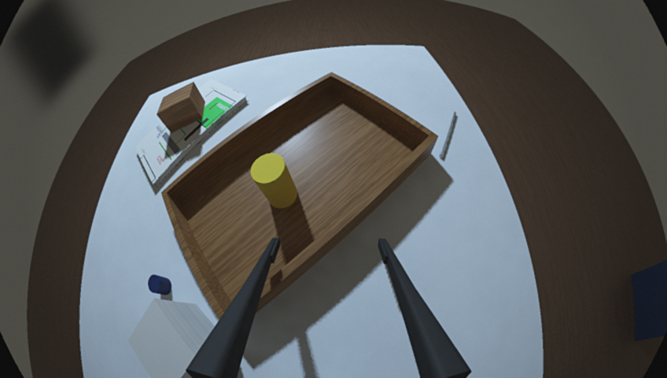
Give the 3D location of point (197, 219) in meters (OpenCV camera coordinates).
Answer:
(-0.144, 0.032, 0.207)

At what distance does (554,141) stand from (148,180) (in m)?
2.274

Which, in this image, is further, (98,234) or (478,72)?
(478,72)

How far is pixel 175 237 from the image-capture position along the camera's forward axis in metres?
0.201

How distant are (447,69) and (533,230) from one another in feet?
4.731

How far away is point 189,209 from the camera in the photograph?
21.3 centimetres

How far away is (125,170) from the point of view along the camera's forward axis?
0.856 feet

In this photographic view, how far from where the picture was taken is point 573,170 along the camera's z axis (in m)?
1.031

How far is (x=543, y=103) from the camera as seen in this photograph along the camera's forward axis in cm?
138.6

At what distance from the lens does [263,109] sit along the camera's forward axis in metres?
0.281

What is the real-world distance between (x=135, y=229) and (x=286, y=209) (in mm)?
214

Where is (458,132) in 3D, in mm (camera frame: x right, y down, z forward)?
(152, -68, 240)

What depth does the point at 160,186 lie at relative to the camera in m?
0.236

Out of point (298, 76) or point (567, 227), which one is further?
point (567, 227)

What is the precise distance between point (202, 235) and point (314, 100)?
8.13 inches

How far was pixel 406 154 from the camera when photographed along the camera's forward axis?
0.225 meters

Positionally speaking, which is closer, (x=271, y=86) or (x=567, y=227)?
(x=271, y=86)
